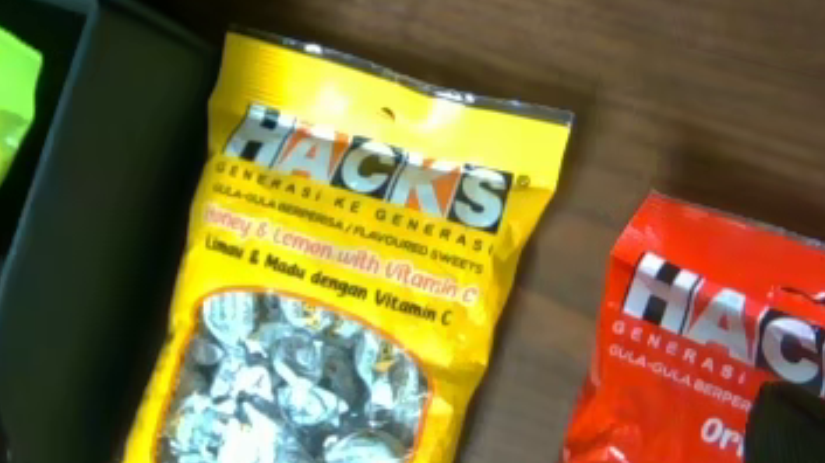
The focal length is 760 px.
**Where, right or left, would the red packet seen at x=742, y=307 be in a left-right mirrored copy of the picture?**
left

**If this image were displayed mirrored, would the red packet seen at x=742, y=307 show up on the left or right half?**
left

